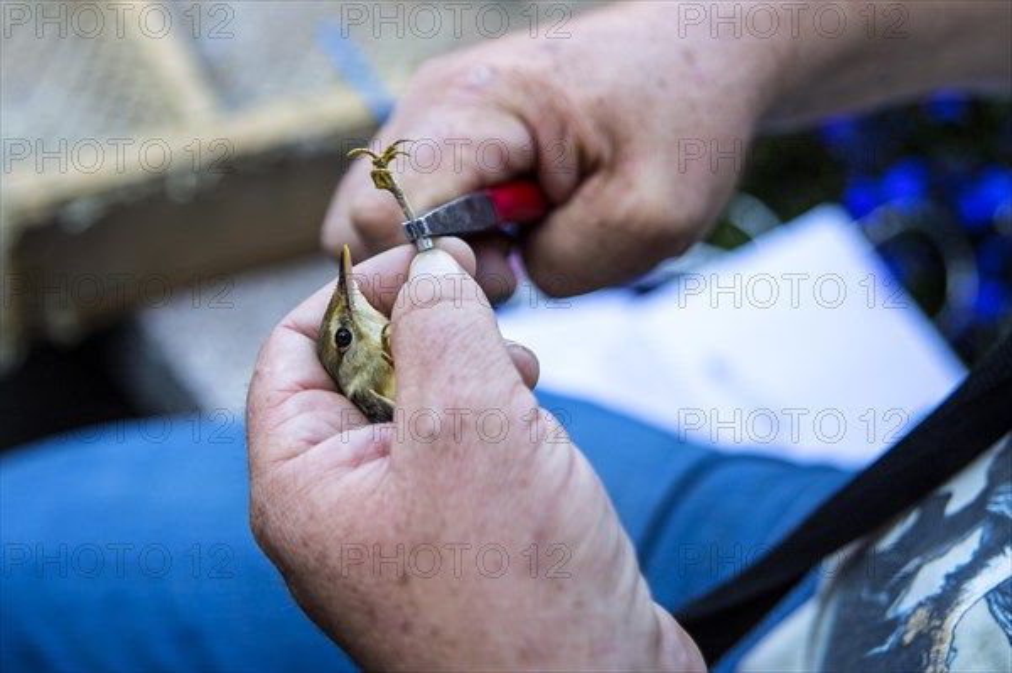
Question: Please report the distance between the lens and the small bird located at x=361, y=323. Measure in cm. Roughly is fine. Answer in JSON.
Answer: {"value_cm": 54}

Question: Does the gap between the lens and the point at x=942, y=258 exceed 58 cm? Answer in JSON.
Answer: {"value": true}

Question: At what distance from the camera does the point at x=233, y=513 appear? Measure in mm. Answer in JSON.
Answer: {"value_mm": 759}

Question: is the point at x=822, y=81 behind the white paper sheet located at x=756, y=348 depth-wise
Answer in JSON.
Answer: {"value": false}

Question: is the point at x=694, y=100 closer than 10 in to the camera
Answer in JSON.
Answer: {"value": false}

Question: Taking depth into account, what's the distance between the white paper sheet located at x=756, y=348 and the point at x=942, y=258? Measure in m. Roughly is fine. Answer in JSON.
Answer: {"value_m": 0.27}

